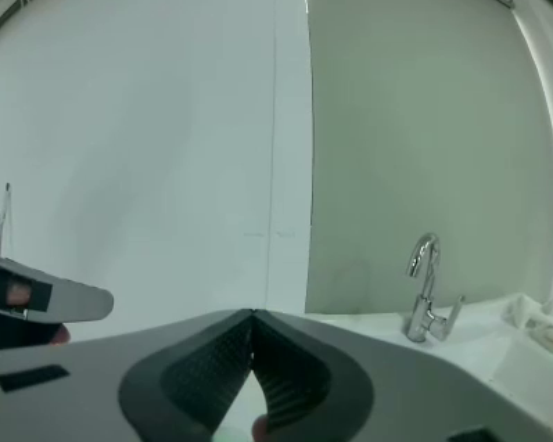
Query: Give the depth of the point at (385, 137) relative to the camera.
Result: 633mm.
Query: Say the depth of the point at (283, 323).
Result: 95mm.
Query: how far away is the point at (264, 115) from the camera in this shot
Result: 458mm.
